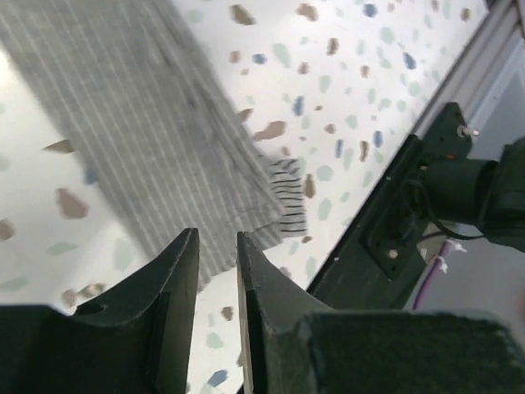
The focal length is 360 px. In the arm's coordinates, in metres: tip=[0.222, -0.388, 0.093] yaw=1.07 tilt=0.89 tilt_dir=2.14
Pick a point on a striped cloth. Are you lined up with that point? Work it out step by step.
Striped cloth: pixel (87, 24)
Going straight down, the gripper lands at: (150, 208)
Error right in the picture ≈ -0.035 m
Error up in the picture ≈ 0.103 m
Picture right, in the arm's axes = (cos(yaw), sin(yaw)) = (cos(1.07), sin(1.07)) = (0.480, 0.877)
Picture up, in the arm's axes = (-sin(yaw), cos(yaw)) = (-0.877, 0.480)
Move = error right · picture right + error up · picture up = -0.035 · (0.480, 0.877) + 0.103 · (-0.877, 0.480) = (-0.107, 0.019) m
Goal = tip + move = (0.222, -0.388) + (-0.107, 0.019) = (0.115, -0.369) m
Distance to move = √((-0.107)² + 0.019²) = 0.109 m
Lined up (within 0.02 m)? 0.109 ≥ 0.02, so no
